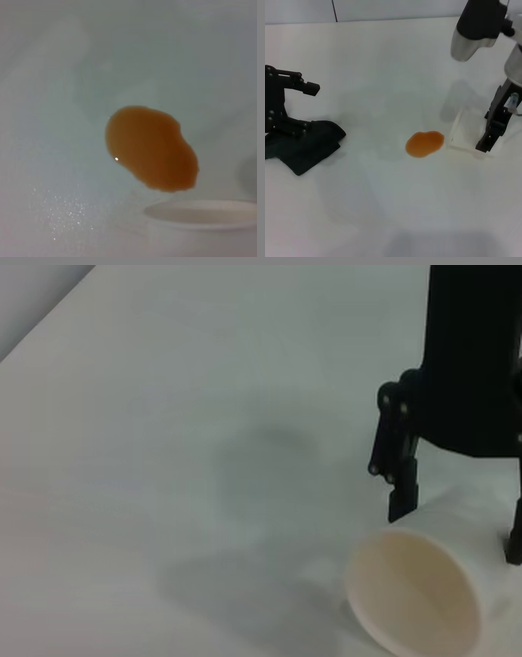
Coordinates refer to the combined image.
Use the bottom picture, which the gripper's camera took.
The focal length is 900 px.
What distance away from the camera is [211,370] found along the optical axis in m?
0.667

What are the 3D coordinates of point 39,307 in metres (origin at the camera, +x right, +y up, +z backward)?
(-0.180, 0.125, -0.751)

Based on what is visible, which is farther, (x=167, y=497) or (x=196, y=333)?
(x=196, y=333)

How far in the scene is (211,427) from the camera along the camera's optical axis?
0.605m

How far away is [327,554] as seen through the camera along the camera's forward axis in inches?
19.52

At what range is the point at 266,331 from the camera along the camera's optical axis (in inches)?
28.22

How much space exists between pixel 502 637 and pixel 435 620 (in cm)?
5.1

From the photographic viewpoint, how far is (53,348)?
0.700 meters

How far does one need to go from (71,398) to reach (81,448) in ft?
0.204

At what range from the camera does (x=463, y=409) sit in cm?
38.1

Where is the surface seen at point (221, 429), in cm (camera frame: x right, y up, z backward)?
(-2.6, 2.1, -60.1)

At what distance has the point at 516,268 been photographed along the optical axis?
0.339 meters

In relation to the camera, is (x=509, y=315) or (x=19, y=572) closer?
(x=509, y=315)

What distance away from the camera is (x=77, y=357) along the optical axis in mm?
686

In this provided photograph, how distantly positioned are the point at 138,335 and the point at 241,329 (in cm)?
8.1

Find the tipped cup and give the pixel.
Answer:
(422, 589)

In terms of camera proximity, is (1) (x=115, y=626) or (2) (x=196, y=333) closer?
(1) (x=115, y=626)

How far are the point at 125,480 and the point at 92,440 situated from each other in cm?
5.3
